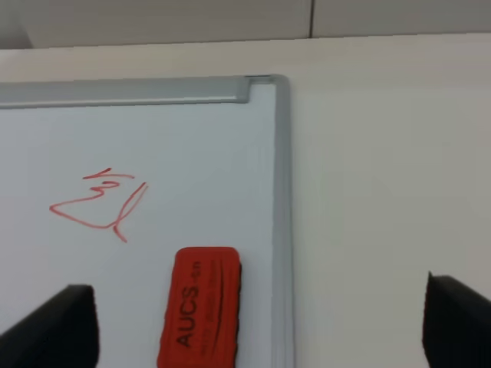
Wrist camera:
Give the along-axis distance from the fingertip plane to the eraser at pixel (x=200, y=307). Roughly is fine. Don't use digits.

Two hundred ten millimetres.

In the gripper's own frame, what is the left/right and up/down move toward the eraser at pixel (x=200, y=307)? Roughly is fine. Don't use digits.

Left by thirty-four millimetres, down by one hundred sixty-one millimetres.

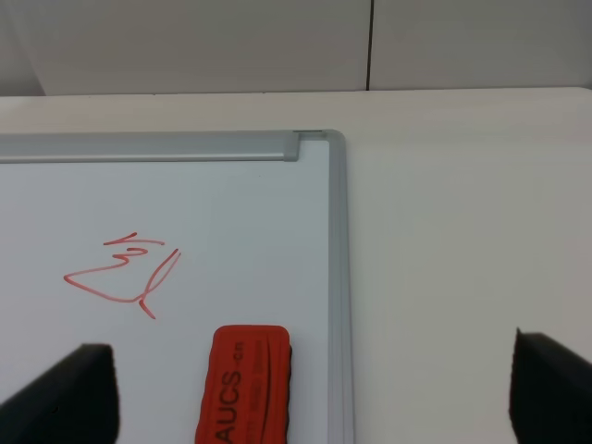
Give the along-axis distance from the fingertip plane to the eraser at pixel (x=242, y=383). Roughly is fine. Don't use digits.

Two hundred seventeen millimetres.

In the gripper's own frame, what is the left/right and up/down move toward the eraser at pixel (x=242, y=383)? Roughly is fine. Don't use digits.

Left by thirty-four millimetres, down by one hundred seventy-six millimetres.

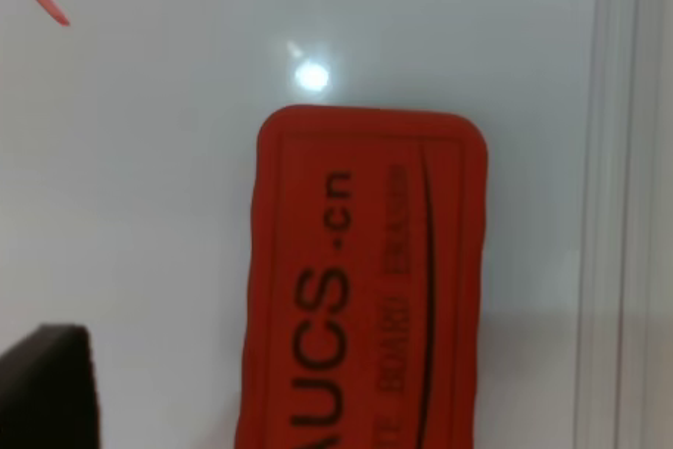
Give the along-axis distance from the fingertip plane to the eraser at pixel (x=367, y=281). Roughly is fine. Don't use digits.

Ninety-two millimetres.

